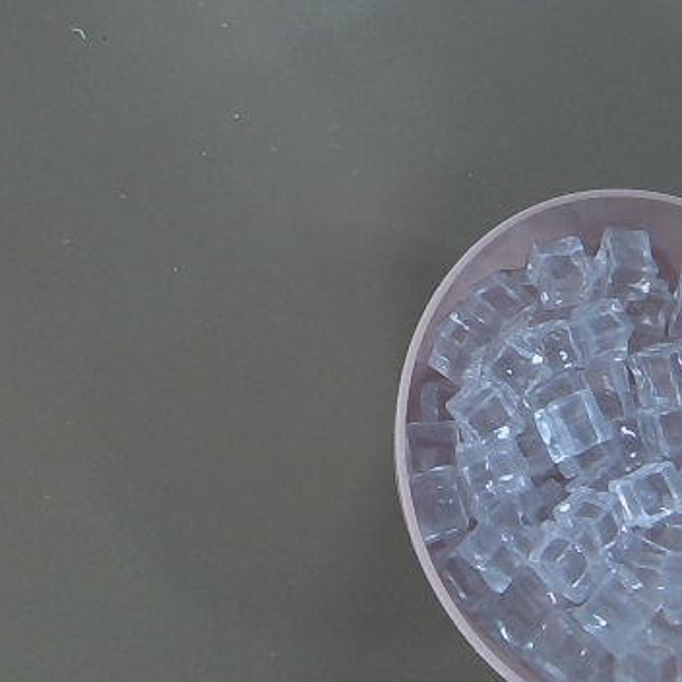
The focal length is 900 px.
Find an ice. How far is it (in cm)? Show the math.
Position in the image: (436, 489)
Edges: (430, 472), (446, 536)
Apparent size = sqrt((446 - 430)**2 + (536 - 472)**2) = 66 px
True size ~ 2.4 cm
Distance from the camera = focal length * true size / apparent size = 900 * 2.4 / 66 = 32.7 cm
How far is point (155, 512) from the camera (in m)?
0.379
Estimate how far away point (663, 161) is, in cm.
48.7
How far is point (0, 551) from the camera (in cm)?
36.2
